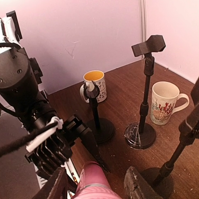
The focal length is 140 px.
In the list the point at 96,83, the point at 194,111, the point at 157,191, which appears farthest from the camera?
the point at 96,83

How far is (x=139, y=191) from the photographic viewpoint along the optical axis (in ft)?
0.199

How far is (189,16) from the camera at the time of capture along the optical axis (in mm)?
527

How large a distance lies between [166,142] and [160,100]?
146 mm

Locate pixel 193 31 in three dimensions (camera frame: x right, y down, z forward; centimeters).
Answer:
(48.3, -34.5, 55.0)

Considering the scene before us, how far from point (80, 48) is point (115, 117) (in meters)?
0.436

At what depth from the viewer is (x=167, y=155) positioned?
0.388 meters

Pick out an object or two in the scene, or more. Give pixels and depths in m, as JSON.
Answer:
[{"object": "short stand", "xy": [94, 105], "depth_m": 0.409}]

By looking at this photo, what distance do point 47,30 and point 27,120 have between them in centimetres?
57.1

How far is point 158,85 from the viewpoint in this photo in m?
0.458

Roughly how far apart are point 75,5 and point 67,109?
0.526 metres

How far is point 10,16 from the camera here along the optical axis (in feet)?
0.976

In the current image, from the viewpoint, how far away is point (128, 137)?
44.4 cm

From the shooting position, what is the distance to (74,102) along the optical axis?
644 millimetres

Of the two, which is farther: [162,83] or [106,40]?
[106,40]

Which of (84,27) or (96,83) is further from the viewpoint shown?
(84,27)

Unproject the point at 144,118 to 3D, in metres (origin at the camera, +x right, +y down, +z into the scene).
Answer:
(0.131, 0.057, 0.398)

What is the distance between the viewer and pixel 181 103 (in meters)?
0.552
